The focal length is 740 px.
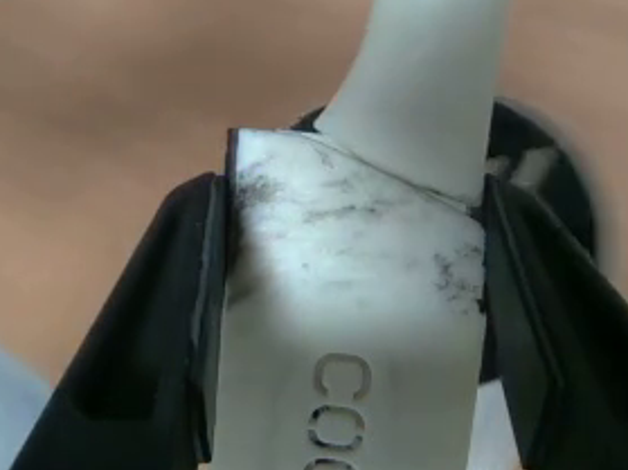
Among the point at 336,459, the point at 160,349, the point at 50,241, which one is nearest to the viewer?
the point at 160,349

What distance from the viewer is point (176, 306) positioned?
97 mm

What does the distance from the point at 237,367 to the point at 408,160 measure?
0.144ft

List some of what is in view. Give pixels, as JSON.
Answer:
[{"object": "holder", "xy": [554, 185]}]

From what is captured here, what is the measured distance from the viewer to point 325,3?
0.713 meters

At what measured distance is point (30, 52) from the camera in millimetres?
720

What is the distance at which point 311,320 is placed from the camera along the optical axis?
0.119m

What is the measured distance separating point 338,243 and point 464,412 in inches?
1.41

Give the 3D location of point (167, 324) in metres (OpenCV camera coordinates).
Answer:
(-0.019, 0.012, 0.094)

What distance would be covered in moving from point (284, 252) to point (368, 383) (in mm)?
26

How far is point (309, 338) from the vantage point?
0.120 meters

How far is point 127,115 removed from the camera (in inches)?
25.84

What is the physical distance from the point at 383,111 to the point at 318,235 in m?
0.022

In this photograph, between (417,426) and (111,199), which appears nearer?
(417,426)

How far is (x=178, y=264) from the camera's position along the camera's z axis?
4.10 inches

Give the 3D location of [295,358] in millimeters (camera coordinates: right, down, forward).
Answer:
(-3, 20, 121)

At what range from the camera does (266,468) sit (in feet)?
0.413

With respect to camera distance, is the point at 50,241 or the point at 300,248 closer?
the point at 300,248
